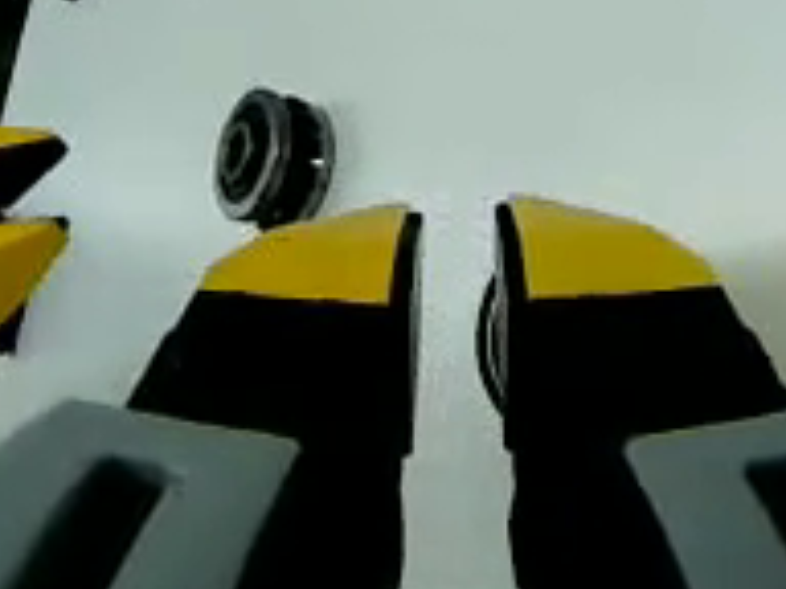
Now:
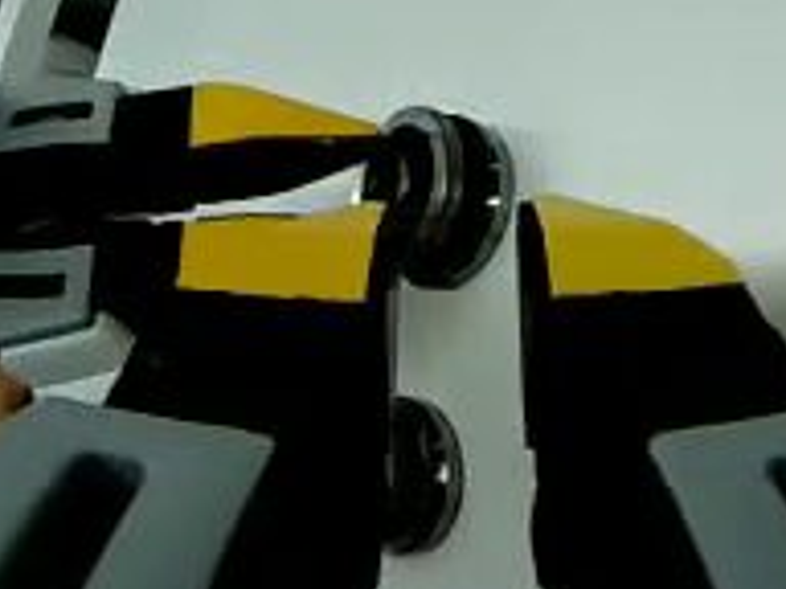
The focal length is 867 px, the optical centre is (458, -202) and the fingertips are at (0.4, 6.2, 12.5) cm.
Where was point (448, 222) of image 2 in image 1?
[267, 202]
